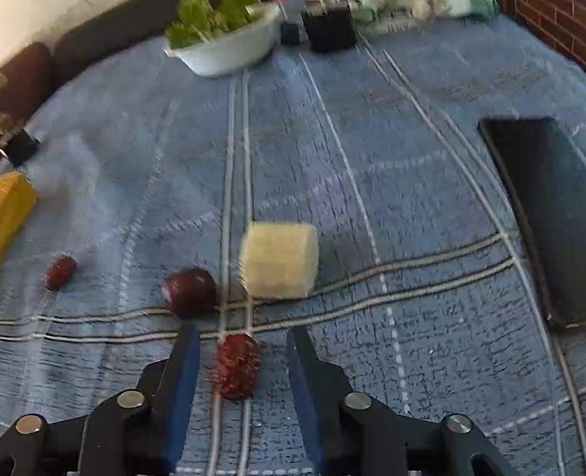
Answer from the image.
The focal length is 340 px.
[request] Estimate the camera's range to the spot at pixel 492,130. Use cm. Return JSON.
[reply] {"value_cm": 20.6}
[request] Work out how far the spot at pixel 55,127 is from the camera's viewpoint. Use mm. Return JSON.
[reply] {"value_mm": 469}
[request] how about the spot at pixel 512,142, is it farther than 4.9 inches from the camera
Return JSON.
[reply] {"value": true}
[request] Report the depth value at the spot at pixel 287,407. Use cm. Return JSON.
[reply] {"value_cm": 13.9}
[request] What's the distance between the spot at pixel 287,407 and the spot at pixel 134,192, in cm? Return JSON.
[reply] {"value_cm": 21.9}
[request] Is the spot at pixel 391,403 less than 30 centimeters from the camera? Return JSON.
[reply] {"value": true}
